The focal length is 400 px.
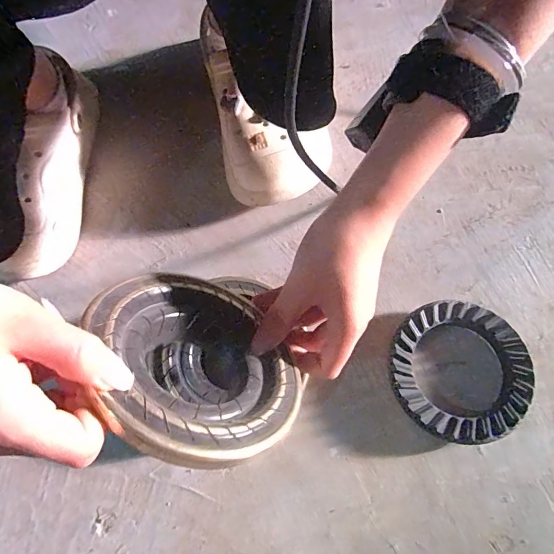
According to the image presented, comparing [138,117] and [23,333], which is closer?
[23,333]

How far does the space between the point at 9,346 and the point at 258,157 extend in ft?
0.85

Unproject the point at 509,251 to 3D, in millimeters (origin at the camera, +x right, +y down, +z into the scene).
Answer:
(223, -24, 385)

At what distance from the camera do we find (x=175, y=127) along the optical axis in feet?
1.49

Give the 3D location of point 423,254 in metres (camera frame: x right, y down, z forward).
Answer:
(0.141, -0.021, 0.384)

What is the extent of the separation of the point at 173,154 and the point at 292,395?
0.32m

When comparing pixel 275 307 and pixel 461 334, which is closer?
pixel 275 307

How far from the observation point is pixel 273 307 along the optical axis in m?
0.25

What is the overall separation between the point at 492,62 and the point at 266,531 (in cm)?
34.8

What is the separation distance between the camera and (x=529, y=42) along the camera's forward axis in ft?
0.66

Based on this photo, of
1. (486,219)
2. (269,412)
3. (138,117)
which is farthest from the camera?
(138,117)

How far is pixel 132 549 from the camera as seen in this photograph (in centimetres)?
31.5

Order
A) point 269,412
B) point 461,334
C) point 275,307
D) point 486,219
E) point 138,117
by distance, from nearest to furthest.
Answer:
1. point 269,412
2. point 275,307
3. point 461,334
4. point 486,219
5. point 138,117

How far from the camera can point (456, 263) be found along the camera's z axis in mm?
382

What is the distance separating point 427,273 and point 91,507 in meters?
0.35

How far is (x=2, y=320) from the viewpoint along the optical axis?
162mm

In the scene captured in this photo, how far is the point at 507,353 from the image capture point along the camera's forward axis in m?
0.34

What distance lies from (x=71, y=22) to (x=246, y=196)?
0.36 meters

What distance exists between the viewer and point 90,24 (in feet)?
1.69

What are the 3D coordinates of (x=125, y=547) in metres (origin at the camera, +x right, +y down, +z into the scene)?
(-0.118, 0.211, 0.316)

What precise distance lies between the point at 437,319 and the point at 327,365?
144mm

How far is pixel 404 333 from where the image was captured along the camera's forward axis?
34.3cm

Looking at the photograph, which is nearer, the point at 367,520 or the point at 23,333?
the point at 23,333
